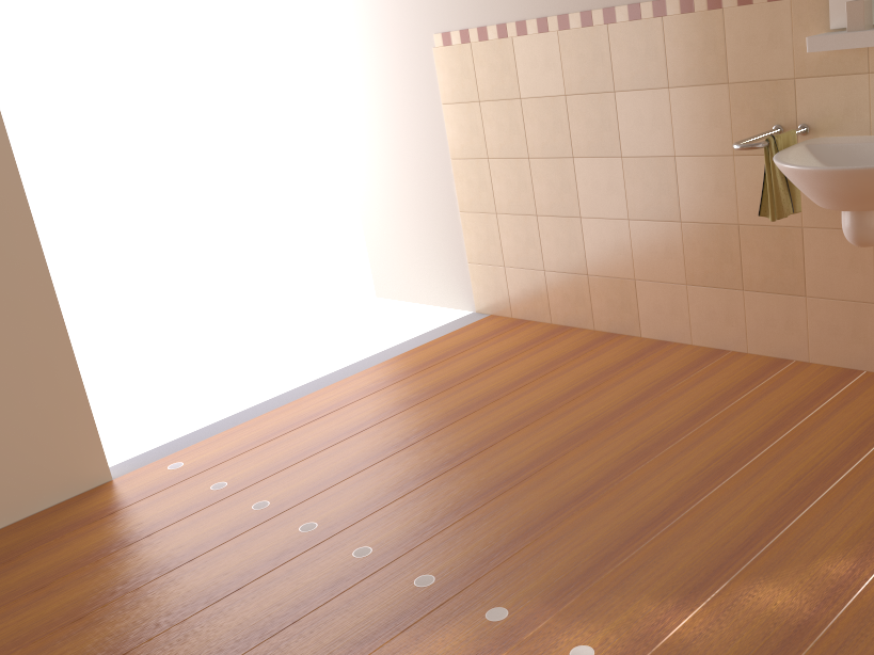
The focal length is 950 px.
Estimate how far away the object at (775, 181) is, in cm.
326.9
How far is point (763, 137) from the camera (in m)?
3.251
